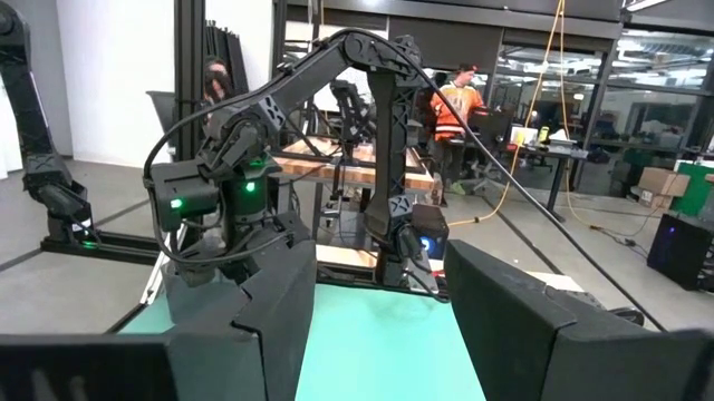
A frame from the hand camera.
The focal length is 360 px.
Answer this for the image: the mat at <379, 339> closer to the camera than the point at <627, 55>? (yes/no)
Yes

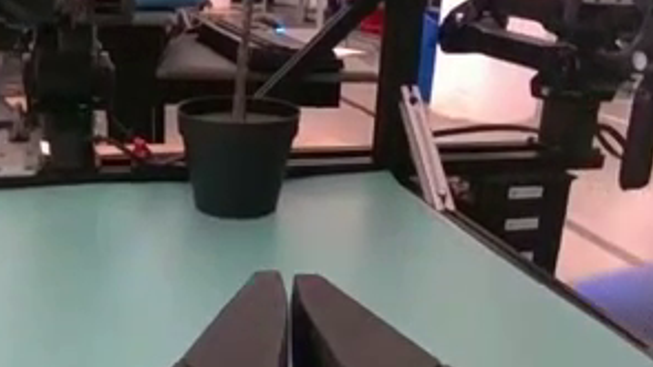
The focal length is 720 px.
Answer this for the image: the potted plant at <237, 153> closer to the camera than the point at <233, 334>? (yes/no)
No

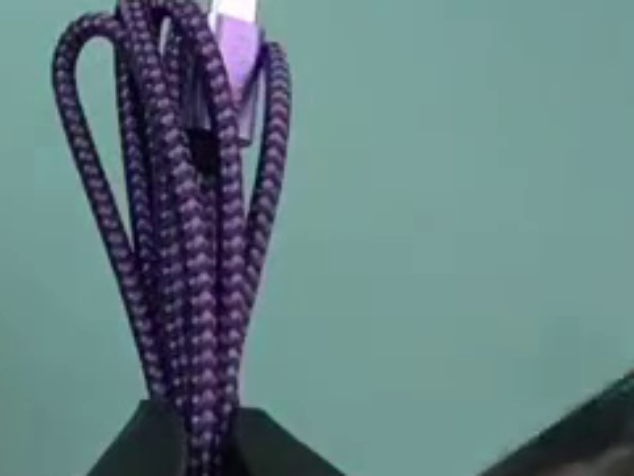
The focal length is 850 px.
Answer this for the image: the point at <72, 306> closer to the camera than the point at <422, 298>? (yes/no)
Yes

